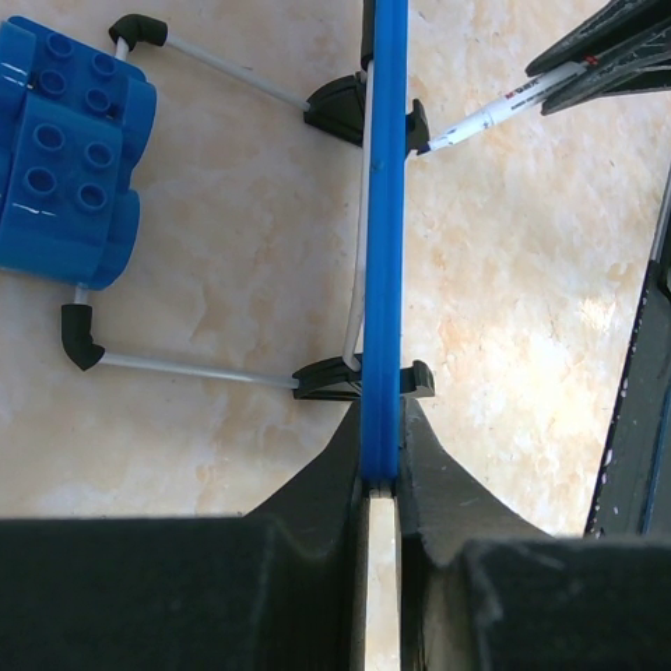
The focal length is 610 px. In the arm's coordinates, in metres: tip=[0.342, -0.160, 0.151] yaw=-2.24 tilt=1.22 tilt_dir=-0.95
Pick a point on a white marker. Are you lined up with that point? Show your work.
White marker: pixel (537, 90)
Spot straight below the gripper: (189, 448)
Error right in the image ≈ 0.097 m
Error up in the image ≈ 0.150 m
Image right, in the arm's axes = (cos(yaw), sin(yaw)) = (cos(-2.24), sin(-2.24)) = (-0.620, -0.784)
Image up, in the arm's axes = (-sin(yaw), cos(yaw)) = (0.784, -0.620)
Move = error right · image right + error up · image up = 0.097 · (-0.620, -0.784) + 0.150 · (0.784, -0.620) = (0.057, -0.169) m
Goal = tip + move = (0.342, -0.160) + (0.057, -0.169) = (0.399, -0.329) m
Length of the move = √(0.057² + (-0.169)²) = 0.178 m
Lined up (within 0.02 m)? 0.178 ≥ 0.02, so no
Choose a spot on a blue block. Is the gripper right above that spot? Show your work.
Blue block: pixel (46, 210)
Spot straight below the gripper: (189, 448)
Error right in the image ≈ -0.070 m
Error up in the image ≈ 0.074 m
Image right, in the arm's axes = (cos(yaw), sin(yaw)) = (cos(-2.24), sin(-2.24)) = (-0.620, -0.784)
Image up, in the arm's axes = (-sin(yaw), cos(yaw)) = (0.784, -0.620)
Move = error right · image right + error up · image up = -0.070 · (-0.620, -0.784) + 0.074 · (0.784, -0.620) = (0.101, 0.009) m
Goal = tip + move = (0.342, -0.160) + (0.101, 0.009) = (0.443, -0.151) m
Length of the move = √(0.101² + 0.009²) = 0.101 m
Lined up (within 0.02 m)? 0.101 ≥ 0.02, so no
